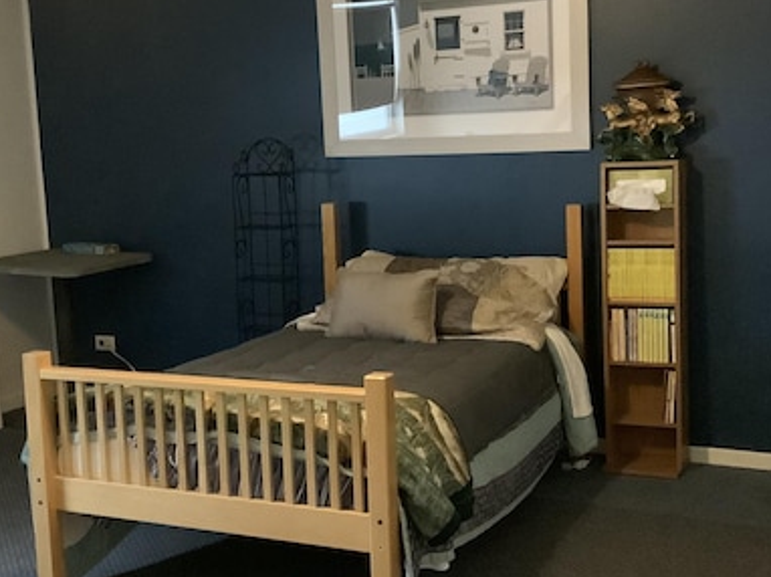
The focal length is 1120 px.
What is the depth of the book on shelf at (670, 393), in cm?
403.9
